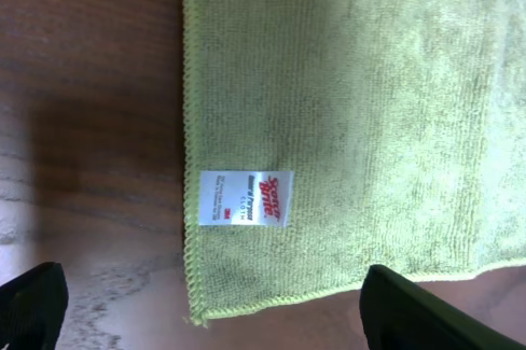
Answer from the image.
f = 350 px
Query: Which direction, right or left, would a camera pan that heads toward the green cloth at 370,68?
Result: right
Query: Trimming one side off the image so that the part of the green cloth at 370,68 is cut out, which side goes, the left or right?
Result: right
